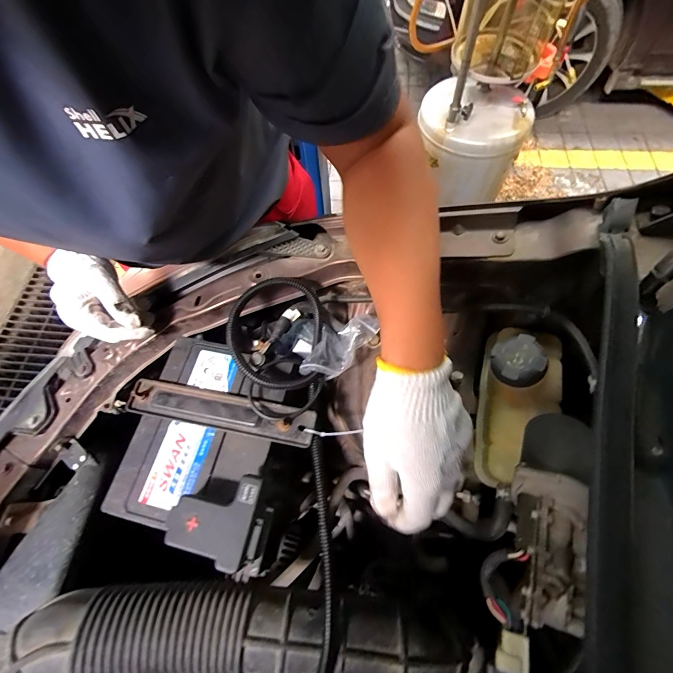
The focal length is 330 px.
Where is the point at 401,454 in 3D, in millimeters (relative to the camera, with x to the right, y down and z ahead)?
(53, 97, 273)

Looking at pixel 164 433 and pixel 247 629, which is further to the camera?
pixel 164 433

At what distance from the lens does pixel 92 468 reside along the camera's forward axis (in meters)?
0.479

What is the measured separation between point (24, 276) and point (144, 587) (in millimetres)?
2187

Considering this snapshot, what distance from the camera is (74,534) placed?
0.421m

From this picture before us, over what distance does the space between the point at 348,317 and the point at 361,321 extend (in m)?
0.046

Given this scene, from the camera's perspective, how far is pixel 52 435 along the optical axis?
1.572ft

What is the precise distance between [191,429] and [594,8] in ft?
8.263

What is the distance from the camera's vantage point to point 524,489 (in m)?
0.272

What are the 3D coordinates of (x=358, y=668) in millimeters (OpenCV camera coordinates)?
(21, 305, 305)

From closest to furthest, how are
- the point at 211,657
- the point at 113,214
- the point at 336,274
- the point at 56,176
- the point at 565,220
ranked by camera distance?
1. the point at 56,176
2. the point at 113,214
3. the point at 211,657
4. the point at 565,220
5. the point at 336,274

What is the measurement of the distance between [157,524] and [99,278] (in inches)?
11.25

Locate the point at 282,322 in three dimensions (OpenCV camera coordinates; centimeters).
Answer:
(-6.8, -1.8, 41.8)

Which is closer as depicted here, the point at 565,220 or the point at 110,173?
the point at 110,173

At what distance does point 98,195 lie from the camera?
237mm

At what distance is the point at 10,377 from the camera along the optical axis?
5.162 feet

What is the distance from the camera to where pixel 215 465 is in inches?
14.60

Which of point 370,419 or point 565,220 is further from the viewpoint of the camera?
point 565,220

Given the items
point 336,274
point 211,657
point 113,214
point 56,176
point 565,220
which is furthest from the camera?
point 336,274

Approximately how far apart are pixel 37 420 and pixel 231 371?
312 millimetres

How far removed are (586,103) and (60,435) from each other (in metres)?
2.981

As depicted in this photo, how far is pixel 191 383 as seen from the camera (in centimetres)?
41.1

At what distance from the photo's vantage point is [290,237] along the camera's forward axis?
1.504 ft
